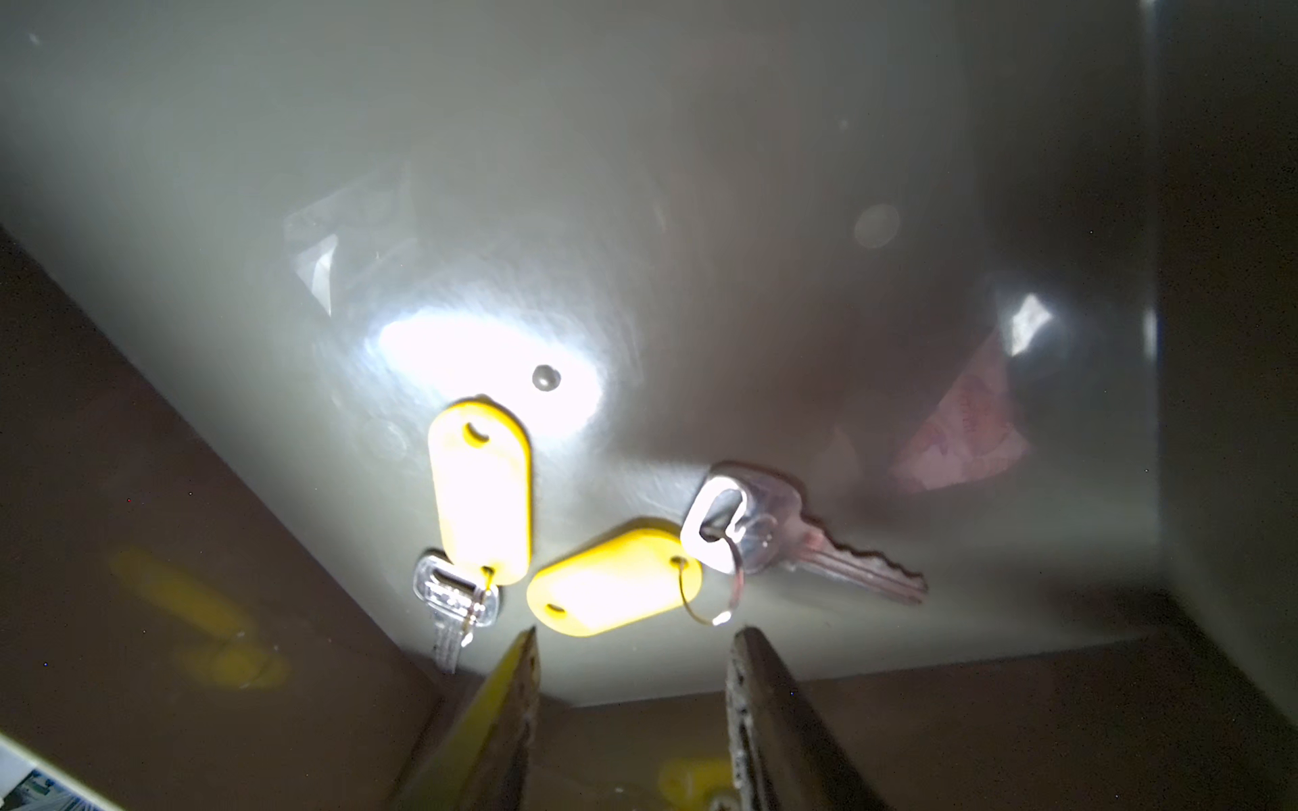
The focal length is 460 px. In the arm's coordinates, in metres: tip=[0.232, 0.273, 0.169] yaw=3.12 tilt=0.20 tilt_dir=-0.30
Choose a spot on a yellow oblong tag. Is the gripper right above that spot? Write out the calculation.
Yellow oblong tag: at (480, 451)
Where the gripper would land: (654, 595)
Offset right in the image ≈ -0.038 m
Offset up in the image ≈ 0.035 m
Image right, in the arm's axes = (cos(yaw), sin(yaw)) = (cos(3.12), sin(3.12)) = (-1.000, 0.022)
Image up, in the arm's axes = (-sin(yaw), cos(yaw)) = (-0.022, -1.000)
Move = offset right * image right + offset up * image up = -0.038 * (-1.000, 0.022) + 0.035 * (-0.022, -1.000) = (0.037, -0.036) m
New position = tip + move = (0.232, 0.273) + (0.037, -0.036) = (0.269, 0.237) m
Length of the move = sqrt(0.037^2 + (-0.036)^2) = 0.052 m
Lined up (within 0.02 m)? 0.052 >= 0.02, so no
